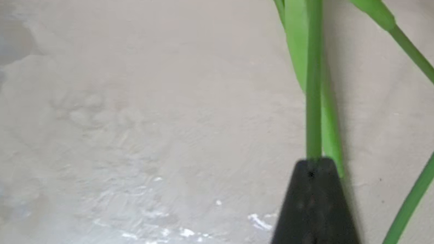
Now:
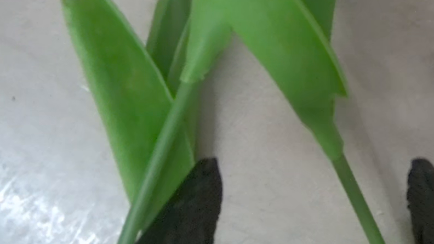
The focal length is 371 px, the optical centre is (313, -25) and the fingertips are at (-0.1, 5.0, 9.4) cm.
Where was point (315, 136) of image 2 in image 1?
[373, 17]
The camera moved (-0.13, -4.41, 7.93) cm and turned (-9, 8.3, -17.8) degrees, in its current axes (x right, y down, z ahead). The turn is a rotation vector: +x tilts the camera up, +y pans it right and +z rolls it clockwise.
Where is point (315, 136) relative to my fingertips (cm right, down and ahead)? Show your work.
Same point in image 1: (373, 17)
Lens distortion: small
Corrected for the turn = (373, 17) rotated by (9, -8.3, 17.8) degrees = (313, -33)
Shift in y = -33 - 136 = -169 px
Pixels from centre = -33 - (-25) = -8 px
Depth = (focal length × move down - pixels from centre × move ahead) / shift = (371 × (-4.41) - (-8) × 7.93) / (-169) = (-1636.11 - (-63.44)) / (-169) = -1572.67 / (-169) = 9.3 cm
Right of the camera ≈ 0.1 cm
Down from the camera ≈ 3.8 cm
Offset = (right, down, depth) - fingertips = (0.1, 3.8, 9.3) - (-0.1, 5.0, 9.4) = (0.2, -1.2, -0.1) cm
Between the fingers? maybe
